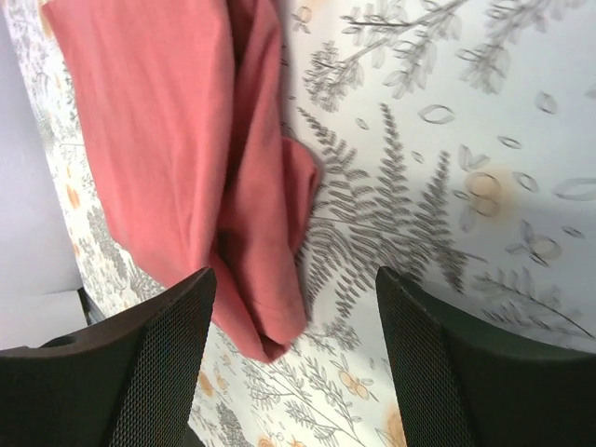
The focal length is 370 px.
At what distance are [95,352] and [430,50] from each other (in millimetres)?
119

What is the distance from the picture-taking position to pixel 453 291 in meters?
0.130

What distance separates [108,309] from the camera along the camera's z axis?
0.613 meters

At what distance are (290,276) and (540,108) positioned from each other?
0.126m

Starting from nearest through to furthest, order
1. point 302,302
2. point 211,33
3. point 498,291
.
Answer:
point 498,291, point 211,33, point 302,302

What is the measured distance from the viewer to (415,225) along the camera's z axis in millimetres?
133

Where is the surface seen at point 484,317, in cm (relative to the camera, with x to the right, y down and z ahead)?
(6.4, 3.0, 12.4)

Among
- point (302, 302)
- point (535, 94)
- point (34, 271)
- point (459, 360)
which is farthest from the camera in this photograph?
point (34, 271)

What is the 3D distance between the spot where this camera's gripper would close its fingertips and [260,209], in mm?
39

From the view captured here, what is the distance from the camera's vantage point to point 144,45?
19.9 centimetres

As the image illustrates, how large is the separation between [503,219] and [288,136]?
98mm

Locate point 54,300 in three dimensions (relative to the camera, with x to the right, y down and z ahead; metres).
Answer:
(-0.495, 0.148, 0.735)

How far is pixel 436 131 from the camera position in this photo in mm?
118

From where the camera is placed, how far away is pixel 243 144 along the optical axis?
0.168 meters

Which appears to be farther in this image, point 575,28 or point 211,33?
point 211,33

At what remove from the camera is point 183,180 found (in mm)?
204

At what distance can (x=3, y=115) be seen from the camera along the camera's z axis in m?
0.610

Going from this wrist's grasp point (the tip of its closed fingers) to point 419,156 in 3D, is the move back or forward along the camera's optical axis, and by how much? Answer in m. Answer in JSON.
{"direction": "back", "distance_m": 0.024}

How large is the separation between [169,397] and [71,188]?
563 millimetres

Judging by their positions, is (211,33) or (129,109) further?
(129,109)

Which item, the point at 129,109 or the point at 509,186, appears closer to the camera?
the point at 509,186

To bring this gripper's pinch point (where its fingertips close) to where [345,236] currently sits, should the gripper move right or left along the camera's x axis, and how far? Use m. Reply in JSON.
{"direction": "right", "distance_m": 0.022}

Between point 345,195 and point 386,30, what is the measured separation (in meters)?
0.063

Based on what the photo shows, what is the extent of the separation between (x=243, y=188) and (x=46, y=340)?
79.5 cm

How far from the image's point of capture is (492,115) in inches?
4.11

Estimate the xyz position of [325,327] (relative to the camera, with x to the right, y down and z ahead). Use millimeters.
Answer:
(14, 52, 190)

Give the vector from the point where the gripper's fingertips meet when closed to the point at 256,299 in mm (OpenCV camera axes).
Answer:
(-20, 18, 40)
